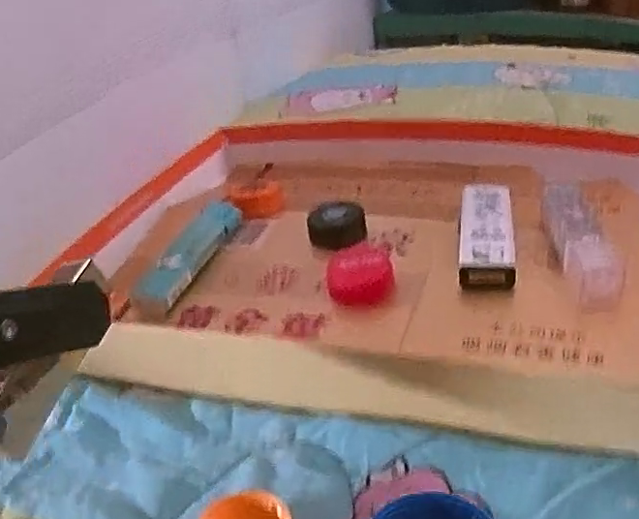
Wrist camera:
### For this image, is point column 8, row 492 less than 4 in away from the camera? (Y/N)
N

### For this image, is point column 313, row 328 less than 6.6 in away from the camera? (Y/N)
N

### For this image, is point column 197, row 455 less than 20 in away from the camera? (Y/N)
Y

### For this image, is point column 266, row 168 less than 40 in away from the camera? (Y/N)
Y

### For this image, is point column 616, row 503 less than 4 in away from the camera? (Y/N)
N

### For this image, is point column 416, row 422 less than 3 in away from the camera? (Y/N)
N

